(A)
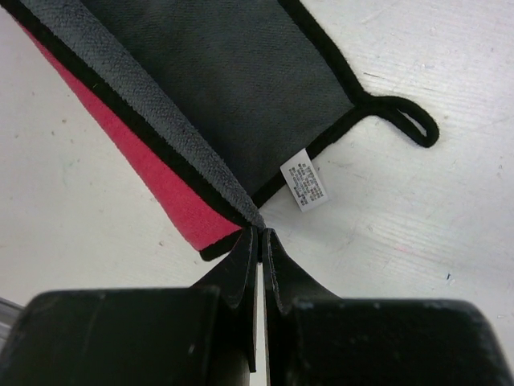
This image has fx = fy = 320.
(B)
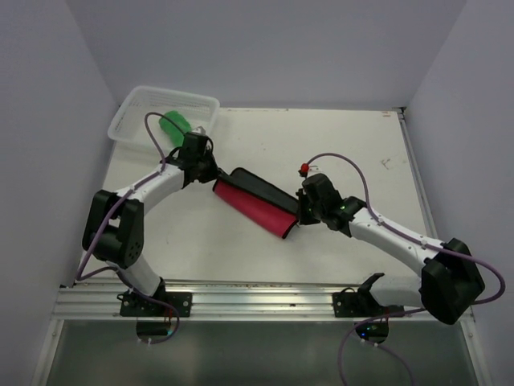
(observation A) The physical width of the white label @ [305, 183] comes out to two centimetres.
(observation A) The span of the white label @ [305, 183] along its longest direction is four centimetres.
